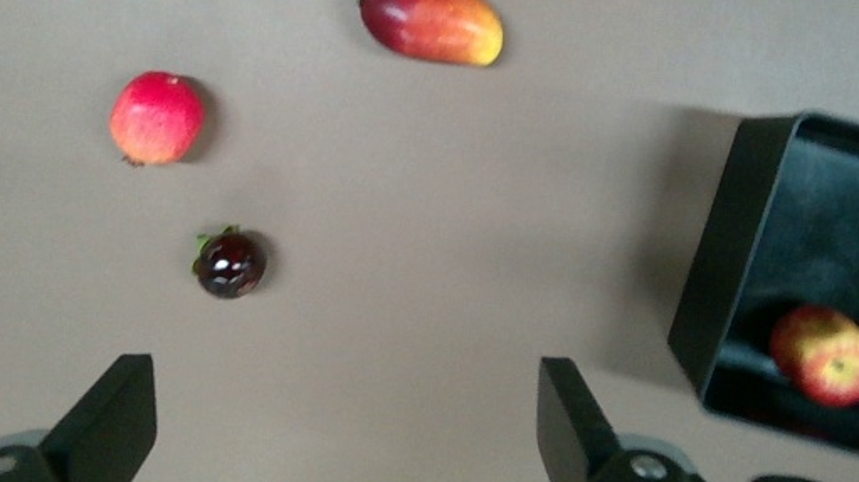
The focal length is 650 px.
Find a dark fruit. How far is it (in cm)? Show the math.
Pixel: (232, 264)
Edges: (205, 289), (254, 241)
Size in the image = sqrt((254 - 205)**2 + (289 - 241)**2) = 69 px
Physical size ~ 5.9 cm
Distance from the camera = focal length * physical size / size in the image = 650 * 5.9 / 69 = 55.6 cm
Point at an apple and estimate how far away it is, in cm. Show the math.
Pixel: (827, 355)
Edges: (795, 390), (854, 321)
Size in the image = sqrt((854 - 795)**2 + (390 - 321)**2) = 91 px
Physical size ~ 7.3 cm
Distance from the camera = focal length * physical size / size in the image = 650 * 7.3 / 91 = 52.1 cm
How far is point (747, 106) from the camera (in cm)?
56.4
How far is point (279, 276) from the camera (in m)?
0.610
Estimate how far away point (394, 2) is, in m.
0.522
